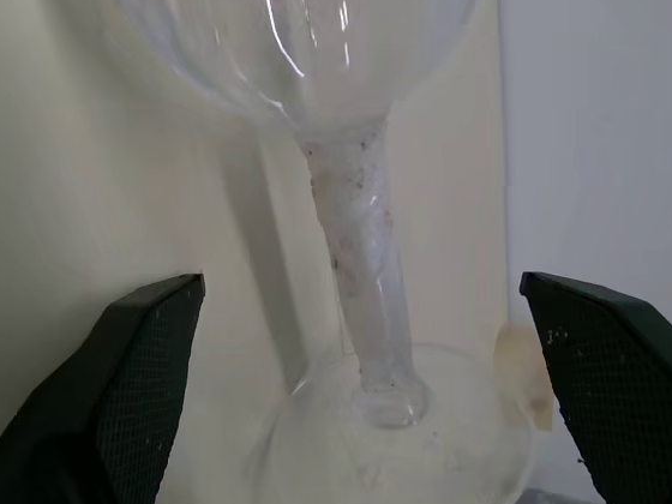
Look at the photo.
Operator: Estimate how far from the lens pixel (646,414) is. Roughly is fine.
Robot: Its depth is about 0.07 m.
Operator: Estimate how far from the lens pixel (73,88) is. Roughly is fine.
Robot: Its depth is about 0.08 m.
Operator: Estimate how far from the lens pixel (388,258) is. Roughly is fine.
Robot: Its depth is about 0.11 m.
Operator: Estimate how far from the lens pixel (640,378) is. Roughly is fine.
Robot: Its depth is about 0.07 m.
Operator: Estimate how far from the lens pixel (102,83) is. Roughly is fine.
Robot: Its depth is about 0.09 m.
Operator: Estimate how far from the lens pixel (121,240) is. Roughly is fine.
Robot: Its depth is about 0.09 m.
